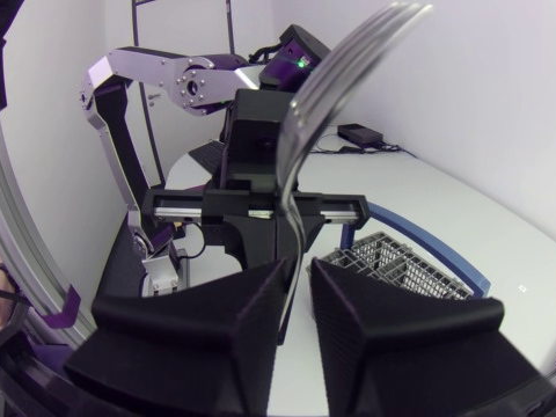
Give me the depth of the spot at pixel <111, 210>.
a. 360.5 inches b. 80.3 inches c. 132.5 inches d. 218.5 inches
b. 80.3 inches

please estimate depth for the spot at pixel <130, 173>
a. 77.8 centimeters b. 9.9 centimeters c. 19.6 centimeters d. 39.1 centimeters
d. 39.1 centimeters

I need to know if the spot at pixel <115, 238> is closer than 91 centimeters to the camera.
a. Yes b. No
b. No

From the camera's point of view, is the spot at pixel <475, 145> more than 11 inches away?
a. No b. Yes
b. Yes

